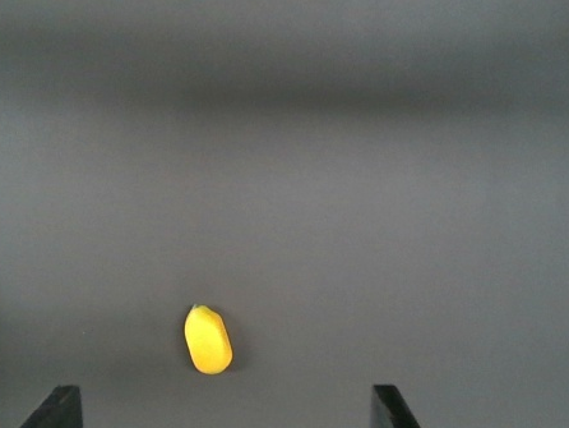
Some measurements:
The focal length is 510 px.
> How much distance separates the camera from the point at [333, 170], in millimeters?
Roughly 609 mm.
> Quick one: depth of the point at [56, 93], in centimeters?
Roughly 58.2 cm.
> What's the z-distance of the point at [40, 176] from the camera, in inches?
Roughly 23.1 in.
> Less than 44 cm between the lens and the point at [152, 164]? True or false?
False.
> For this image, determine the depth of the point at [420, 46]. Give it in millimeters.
Roughly 609 mm.
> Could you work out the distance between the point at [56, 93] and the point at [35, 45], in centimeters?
Roughly 6.0 cm.
